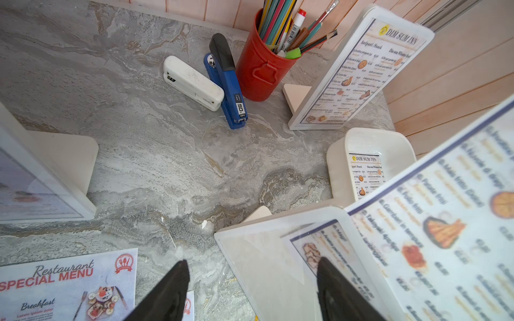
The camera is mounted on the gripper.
Q1. Out of the blue stapler at (228, 88) and the white shallow tray at (340, 155), which is farther from where the gripper's fingertips are?
A1. white shallow tray

Q2. where is the blue stapler at (228, 88) relative to the white stapler at (192, 83) in camera left/right, up/down, forward/back terms? (Unit: centimetres) Use signs: + is right and down and forward.
A2. (5.7, 0.2, 1.7)

Q3. To end up at the red pencil cup at (261, 69), should the white shallow tray at (340, 155) be nudged left or right?
A3. left

Q4. in the picture, is the white shallow tray at (340, 155) down or up relative to the red pencil cup at (261, 69)?
A4. down

